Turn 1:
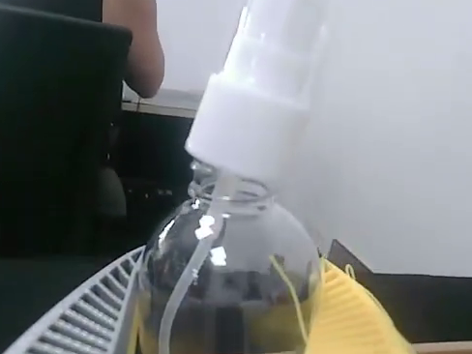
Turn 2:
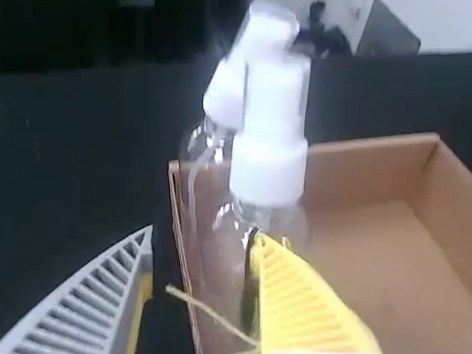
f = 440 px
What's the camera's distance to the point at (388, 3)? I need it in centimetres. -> About 125.8 cm.
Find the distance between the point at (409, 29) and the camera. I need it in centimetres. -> About 117.6 cm.
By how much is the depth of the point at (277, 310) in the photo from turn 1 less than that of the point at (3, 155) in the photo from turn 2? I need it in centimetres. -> 20.7 cm.
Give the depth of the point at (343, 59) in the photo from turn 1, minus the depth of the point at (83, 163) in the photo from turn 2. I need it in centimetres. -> 95.8 cm.
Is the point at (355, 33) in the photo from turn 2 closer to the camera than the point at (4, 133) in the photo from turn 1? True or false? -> False.
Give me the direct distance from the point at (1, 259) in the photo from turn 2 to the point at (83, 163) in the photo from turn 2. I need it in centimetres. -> About 8.9 cm.
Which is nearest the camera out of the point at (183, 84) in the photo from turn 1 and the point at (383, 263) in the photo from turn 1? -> The point at (383, 263) in the photo from turn 1.
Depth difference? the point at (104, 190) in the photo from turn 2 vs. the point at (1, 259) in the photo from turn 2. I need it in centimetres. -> About 4.6 cm.
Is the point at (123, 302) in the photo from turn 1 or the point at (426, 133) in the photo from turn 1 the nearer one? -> The point at (123, 302) in the photo from turn 1.
